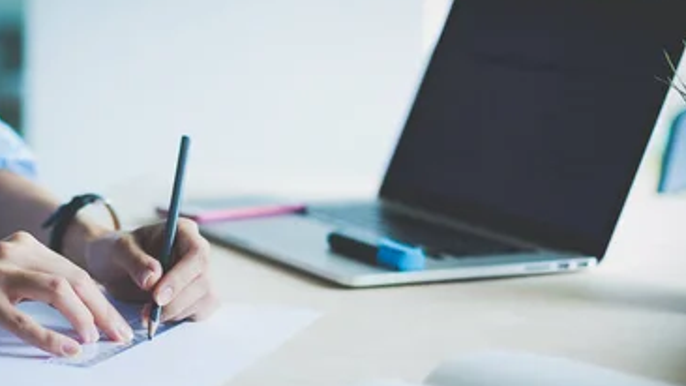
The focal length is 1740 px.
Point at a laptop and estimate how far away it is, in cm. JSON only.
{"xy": [507, 141], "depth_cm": 140.5}
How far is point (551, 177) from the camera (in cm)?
135.4
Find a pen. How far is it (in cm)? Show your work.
Location: (171, 227)
Opposite edges: (150, 338), (186, 137)
Size in the image = sqrt((186 - 150)^2 + (338 - 137)^2) = 204 px
Physical size: about 13.9 cm
Depth = focal length * physical size / size in the image = 1740 * 13.9 / 204 = 118.6 cm
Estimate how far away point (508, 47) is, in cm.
142.6
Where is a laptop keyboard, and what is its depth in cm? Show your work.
Location: (411, 231)
Opposite edges: (312, 207), (525, 250)
Size in the image = sqrt((525 - 312)^2 + (250 - 207)^2) = 217 px
Physical size: about 17.3 cm
Depth = focal length * physical size / size in the image = 1740 * 17.3 / 217 = 138.7 cm
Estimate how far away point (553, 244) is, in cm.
134.3
